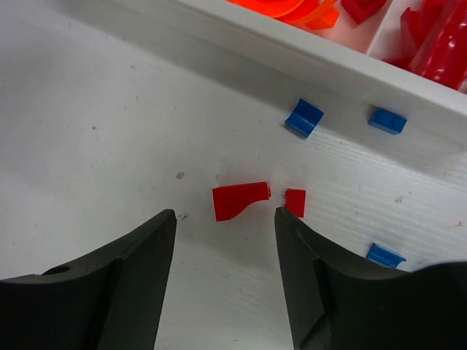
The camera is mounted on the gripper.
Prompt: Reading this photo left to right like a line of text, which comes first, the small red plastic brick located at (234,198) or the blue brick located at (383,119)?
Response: The small red plastic brick.

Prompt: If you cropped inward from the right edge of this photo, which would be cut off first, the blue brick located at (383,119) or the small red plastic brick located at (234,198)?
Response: The blue brick.

